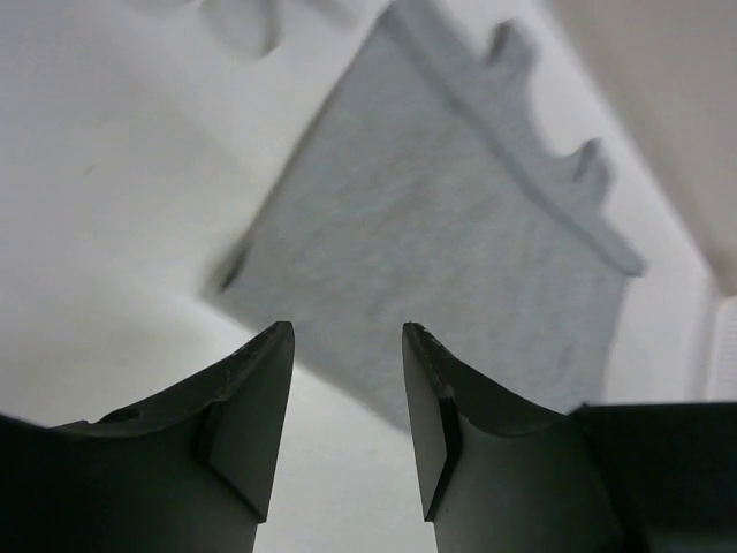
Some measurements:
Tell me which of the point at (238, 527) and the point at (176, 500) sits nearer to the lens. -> The point at (176, 500)
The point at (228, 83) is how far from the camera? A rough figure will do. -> Roughly 0.24m
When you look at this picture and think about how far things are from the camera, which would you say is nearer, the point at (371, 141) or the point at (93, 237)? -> The point at (93, 237)
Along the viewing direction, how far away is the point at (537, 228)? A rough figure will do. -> Roughly 0.40m
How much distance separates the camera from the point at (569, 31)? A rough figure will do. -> Roughly 0.45m
